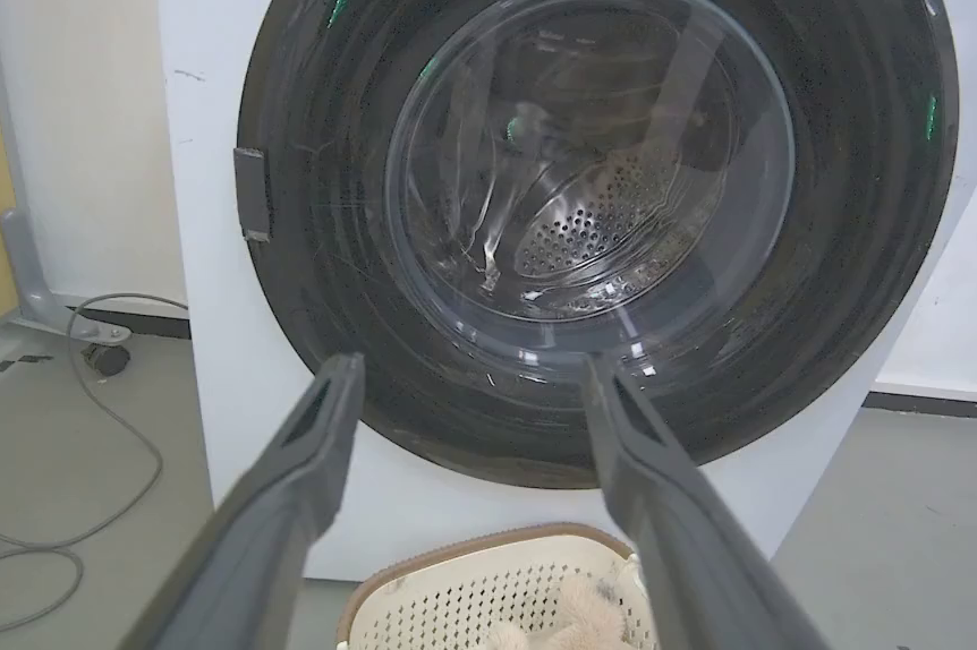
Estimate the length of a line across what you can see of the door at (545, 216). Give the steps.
Real size ~ 47.7 cm
Endpoints: (270, 216), (940, 216)
Size in the image = 940 - 270 = 670 px
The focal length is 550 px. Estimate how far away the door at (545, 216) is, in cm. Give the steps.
Depth = focal length * real size / size in the image = 550 * 47.7 / 670 = 39.2 cm
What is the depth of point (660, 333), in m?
0.509
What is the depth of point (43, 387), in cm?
91.1
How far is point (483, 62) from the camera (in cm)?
39.1
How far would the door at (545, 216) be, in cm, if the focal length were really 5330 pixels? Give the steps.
Depth = focal length * real size / size in the image = 5330 * 47.7 / 670 = 379.5 cm
